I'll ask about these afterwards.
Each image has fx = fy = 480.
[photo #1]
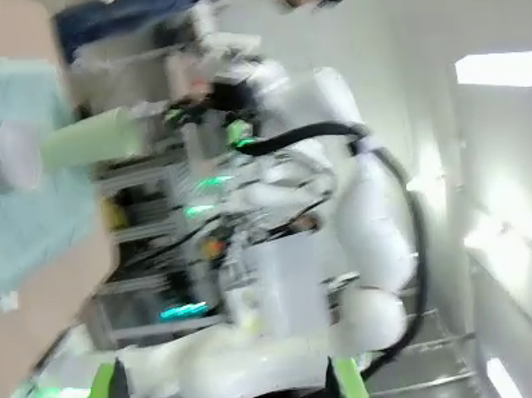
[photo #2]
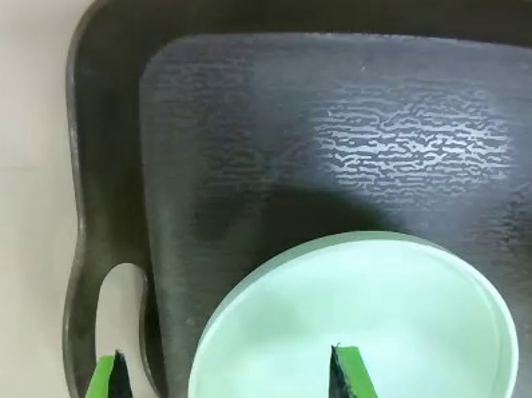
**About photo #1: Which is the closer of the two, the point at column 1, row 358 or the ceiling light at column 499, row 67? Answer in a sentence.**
Of the point at column 1, row 358 and the ceiling light at column 499, row 67, the one in front from the camera's view is the point at column 1, row 358.

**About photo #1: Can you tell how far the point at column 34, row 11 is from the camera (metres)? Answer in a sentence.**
The estimated depth of the point at column 34, row 11 from the camera is 0.86m.

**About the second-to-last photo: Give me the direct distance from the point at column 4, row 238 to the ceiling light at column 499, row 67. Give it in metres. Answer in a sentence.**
The Euclidean distance from the point at column 4, row 238 to the ceiling light at column 499, row 67 measures 3.42m.

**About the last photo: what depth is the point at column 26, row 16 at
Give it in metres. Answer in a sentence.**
The z-distance from the camera to the point at column 26, row 16 is 0.17m.

